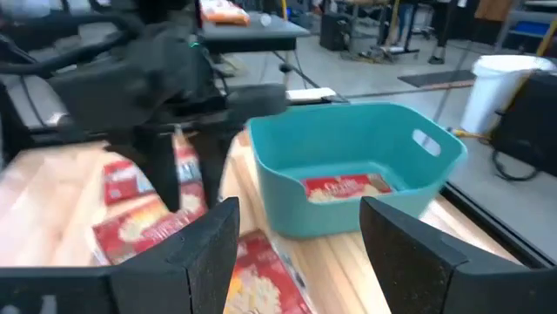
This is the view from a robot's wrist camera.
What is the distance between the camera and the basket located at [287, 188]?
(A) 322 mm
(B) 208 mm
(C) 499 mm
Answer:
A
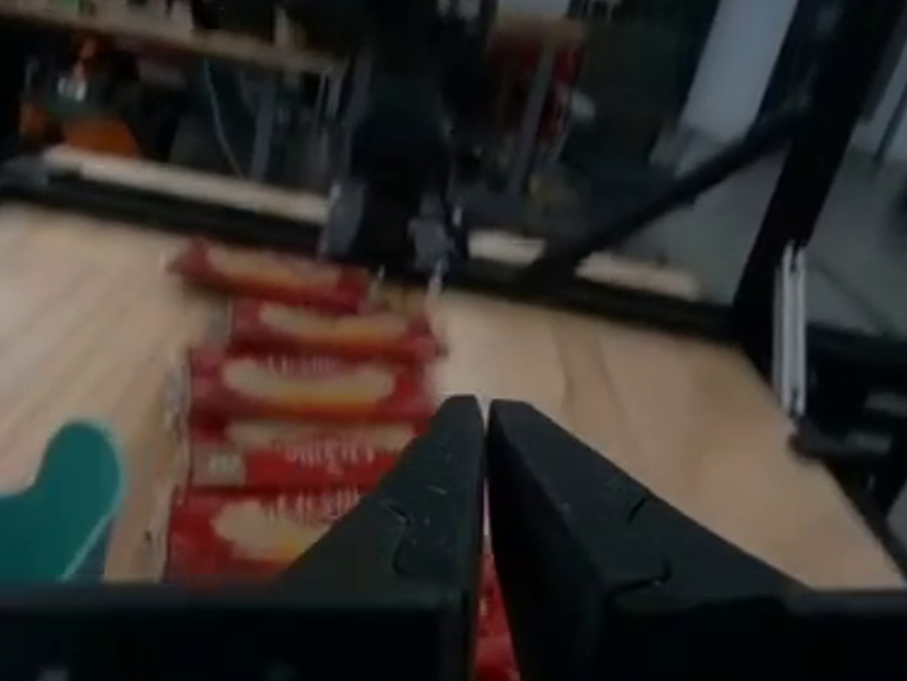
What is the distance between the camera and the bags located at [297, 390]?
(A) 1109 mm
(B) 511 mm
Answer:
B
